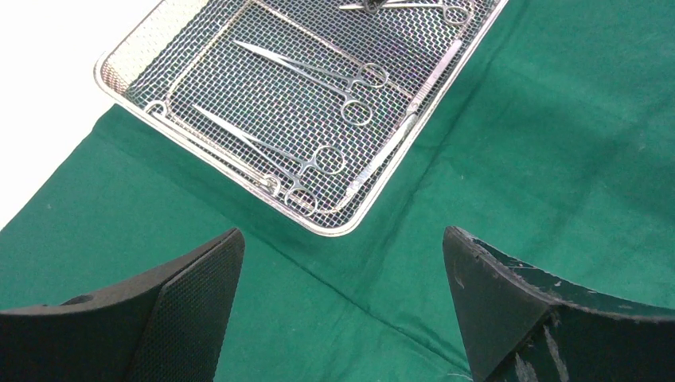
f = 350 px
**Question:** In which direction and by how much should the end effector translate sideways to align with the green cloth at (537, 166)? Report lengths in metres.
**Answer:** 0.197 m right

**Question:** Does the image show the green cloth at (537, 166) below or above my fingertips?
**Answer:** above

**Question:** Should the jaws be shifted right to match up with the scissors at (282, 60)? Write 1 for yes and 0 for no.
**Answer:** 0

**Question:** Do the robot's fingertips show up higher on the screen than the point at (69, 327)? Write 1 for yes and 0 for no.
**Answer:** 1

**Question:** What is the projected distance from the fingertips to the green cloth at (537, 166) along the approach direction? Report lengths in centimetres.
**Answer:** about 16.1 cm

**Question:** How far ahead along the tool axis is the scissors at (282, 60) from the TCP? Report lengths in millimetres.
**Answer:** about 247 mm

